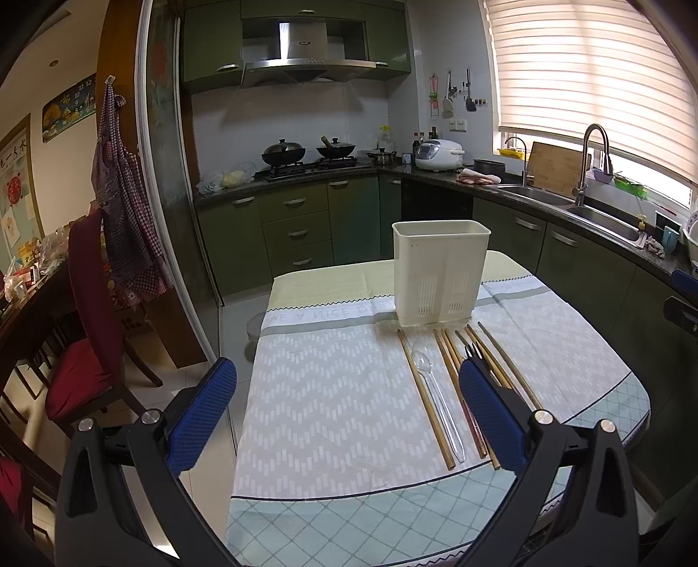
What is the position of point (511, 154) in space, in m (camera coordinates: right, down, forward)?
(1.031, -0.825, 1.304)

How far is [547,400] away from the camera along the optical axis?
26.1 centimetres

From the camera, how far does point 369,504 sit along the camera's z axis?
0.645ft

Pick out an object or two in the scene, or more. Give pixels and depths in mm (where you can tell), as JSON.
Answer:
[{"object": "pale patterned cloth", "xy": [327, 393], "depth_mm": 328}, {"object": "black fork", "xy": [473, 351]}, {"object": "clear plastic spoon", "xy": [432, 393]}, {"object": "white slotted utensil holder", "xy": [441, 273], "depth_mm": 378}]

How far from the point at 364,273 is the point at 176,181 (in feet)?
3.93

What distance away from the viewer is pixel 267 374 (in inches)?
14.18

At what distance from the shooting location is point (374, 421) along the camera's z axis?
0.936 ft

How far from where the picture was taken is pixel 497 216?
100.7 centimetres

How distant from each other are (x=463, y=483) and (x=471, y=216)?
119.7 centimetres

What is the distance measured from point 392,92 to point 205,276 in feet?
7.23

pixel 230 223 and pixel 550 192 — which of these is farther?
pixel 230 223

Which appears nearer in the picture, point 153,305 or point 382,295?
point 382,295

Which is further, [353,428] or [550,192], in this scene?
[550,192]

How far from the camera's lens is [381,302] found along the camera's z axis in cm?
49.8

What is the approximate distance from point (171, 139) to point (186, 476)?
5.288ft

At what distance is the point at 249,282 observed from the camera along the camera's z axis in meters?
1.83

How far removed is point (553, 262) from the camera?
79.7 cm

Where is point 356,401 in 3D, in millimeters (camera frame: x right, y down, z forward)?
(12, 144, 313)
